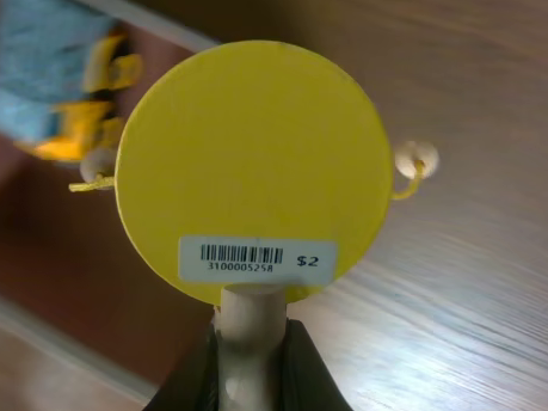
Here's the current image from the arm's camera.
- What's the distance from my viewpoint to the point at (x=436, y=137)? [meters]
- I'd estimate 0.240 m.
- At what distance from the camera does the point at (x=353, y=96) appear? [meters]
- I'd estimate 0.069 m.
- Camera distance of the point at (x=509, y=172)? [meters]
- Depth: 0.240 m.
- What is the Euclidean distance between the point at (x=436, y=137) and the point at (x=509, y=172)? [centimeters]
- Estimated: 4.6 cm.
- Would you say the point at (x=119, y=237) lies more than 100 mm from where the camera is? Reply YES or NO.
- YES
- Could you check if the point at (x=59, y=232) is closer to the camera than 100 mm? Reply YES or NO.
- NO
